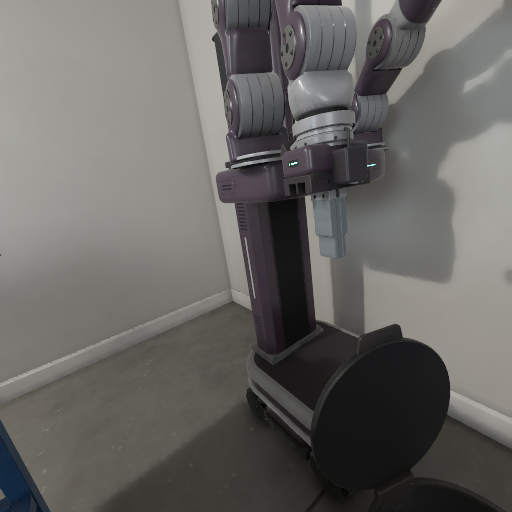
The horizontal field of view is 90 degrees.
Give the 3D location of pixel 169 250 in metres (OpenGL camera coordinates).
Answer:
(-0.544, 0.035, -1.613)

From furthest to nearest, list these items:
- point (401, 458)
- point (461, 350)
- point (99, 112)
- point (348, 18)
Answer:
point (99, 112)
point (461, 350)
point (401, 458)
point (348, 18)

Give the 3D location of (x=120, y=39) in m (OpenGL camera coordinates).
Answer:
(-0.691, 1.105, -1.308)

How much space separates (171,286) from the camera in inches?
65.14

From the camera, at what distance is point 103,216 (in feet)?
4.509

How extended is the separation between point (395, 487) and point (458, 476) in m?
0.504

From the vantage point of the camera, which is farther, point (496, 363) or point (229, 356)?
point (229, 356)

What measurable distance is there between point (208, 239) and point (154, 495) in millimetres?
1299

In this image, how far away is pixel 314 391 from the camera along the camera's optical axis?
2.401ft

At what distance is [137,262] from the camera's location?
1510 millimetres

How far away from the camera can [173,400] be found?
1094 millimetres

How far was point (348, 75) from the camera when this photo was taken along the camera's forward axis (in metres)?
0.272

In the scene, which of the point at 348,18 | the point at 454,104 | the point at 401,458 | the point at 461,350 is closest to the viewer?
the point at 348,18

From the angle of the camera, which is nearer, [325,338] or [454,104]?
[454,104]

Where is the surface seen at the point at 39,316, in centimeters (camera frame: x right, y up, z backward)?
(-107.5, -30.0, -127.2)

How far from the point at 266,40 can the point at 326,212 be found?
1.237ft

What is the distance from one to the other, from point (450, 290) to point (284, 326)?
51.4cm

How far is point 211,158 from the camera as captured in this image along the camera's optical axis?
163.8cm

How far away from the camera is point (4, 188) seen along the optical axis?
3.722ft

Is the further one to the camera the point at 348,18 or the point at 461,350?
the point at 461,350

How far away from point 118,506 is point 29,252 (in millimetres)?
1109

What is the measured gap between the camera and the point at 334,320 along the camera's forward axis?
1.178 meters

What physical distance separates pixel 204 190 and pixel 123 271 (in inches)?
27.82
